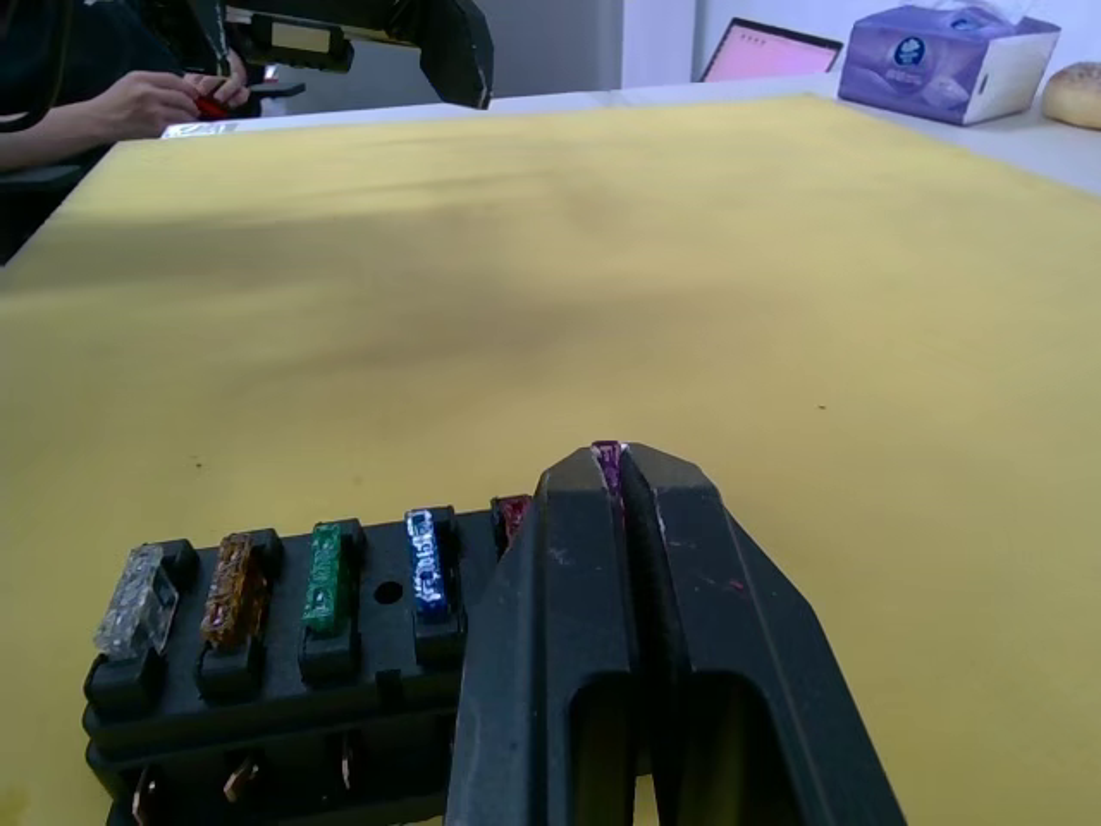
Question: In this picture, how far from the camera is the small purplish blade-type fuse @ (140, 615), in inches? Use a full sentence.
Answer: Along the camera's viewing axis, the small purplish blade-type fuse @ (140, 615) is 4.2in out.

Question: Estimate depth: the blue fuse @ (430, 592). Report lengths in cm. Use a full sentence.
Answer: The estimated depth of the blue fuse @ (430, 592) from the camera is 10.9cm.

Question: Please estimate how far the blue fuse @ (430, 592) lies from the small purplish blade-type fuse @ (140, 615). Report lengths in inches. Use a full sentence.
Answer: The distance of the blue fuse @ (430, 592) from the small purplish blade-type fuse @ (140, 615) is about 1.8in.

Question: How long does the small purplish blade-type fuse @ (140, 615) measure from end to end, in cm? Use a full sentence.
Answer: In the real world, the longest dimension of the small purplish blade-type fuse @ (140, 615) is about 1.7cm.

